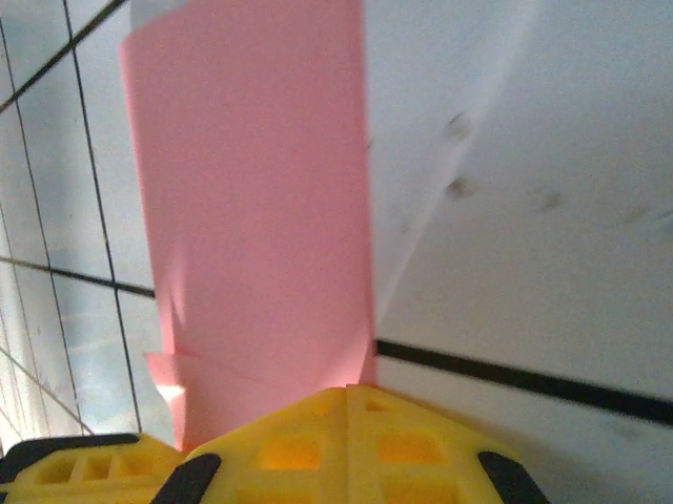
Can you tell how far point <260, 336> is from the camera?
[A] 0.11 m
[B] 0.06 m
[C] 0.45 m
[D] 0.23 m
Answer: [A] 0.11 m
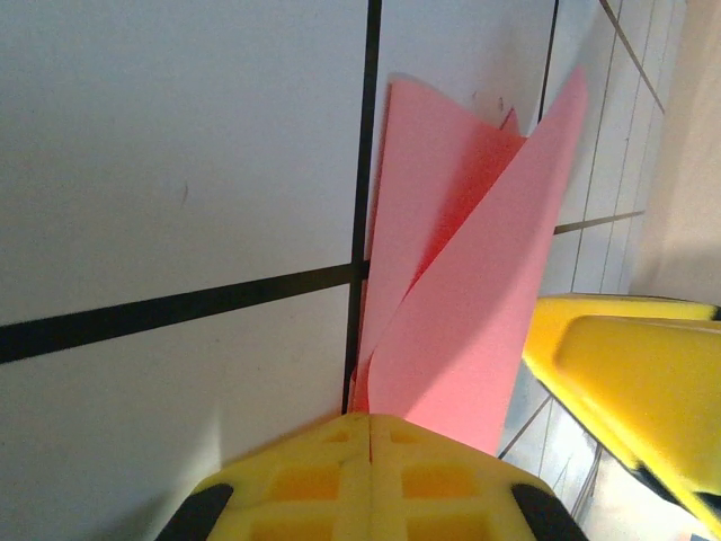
Can you tell how far point <311, 142> is from the camera?
[A] 0.07 m
[B] 0.04 m
Answer: [A] 0.07 m
